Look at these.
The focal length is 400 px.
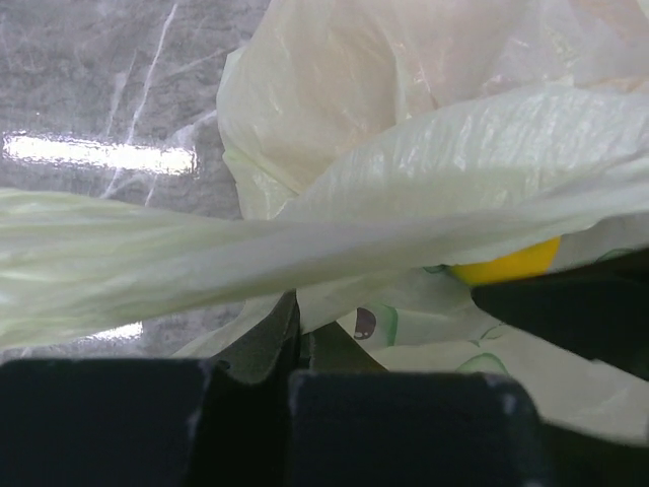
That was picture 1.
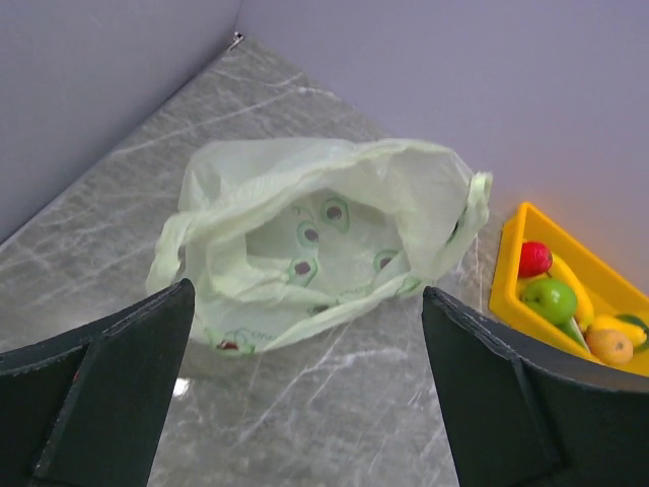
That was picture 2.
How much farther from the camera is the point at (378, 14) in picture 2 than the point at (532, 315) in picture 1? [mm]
454mm
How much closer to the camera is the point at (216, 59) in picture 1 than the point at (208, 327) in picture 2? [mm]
133mm
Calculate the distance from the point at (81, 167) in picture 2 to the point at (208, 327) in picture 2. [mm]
270mm
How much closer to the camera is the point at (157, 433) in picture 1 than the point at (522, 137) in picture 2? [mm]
646mm
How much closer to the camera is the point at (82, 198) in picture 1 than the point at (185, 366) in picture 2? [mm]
210mm
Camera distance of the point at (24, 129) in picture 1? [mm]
204mm
